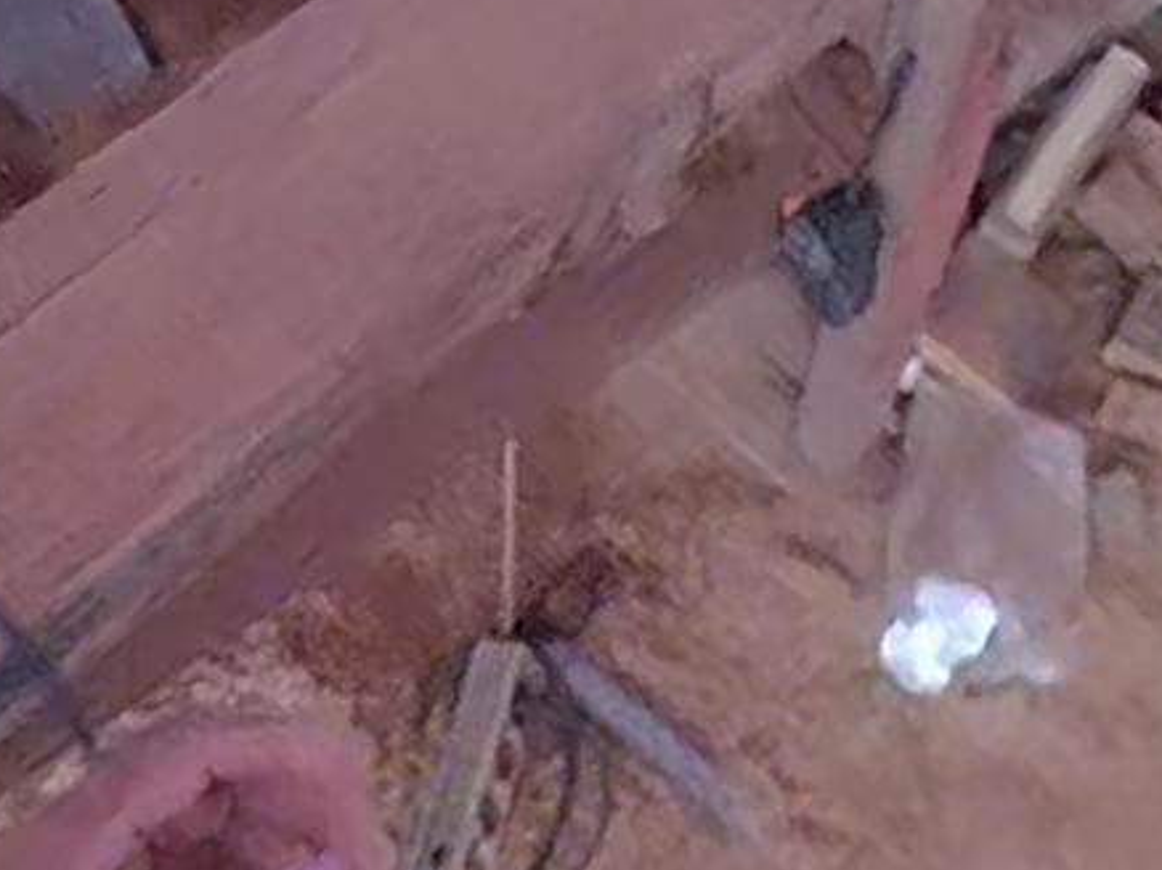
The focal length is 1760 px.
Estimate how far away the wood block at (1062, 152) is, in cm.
157.3
